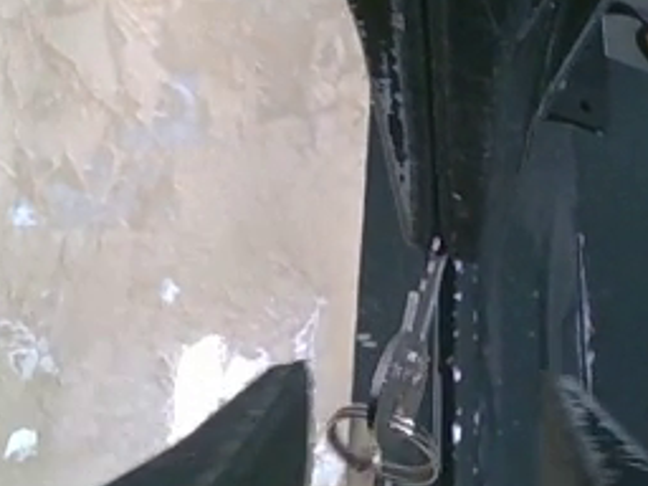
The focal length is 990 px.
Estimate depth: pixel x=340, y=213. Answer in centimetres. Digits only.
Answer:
39.9
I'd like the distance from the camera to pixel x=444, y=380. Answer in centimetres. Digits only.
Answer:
38.3
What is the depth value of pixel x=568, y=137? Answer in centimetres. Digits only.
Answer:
45.8
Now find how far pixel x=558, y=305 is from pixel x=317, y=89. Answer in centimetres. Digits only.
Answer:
13.7
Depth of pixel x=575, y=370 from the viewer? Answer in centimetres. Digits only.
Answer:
40.1
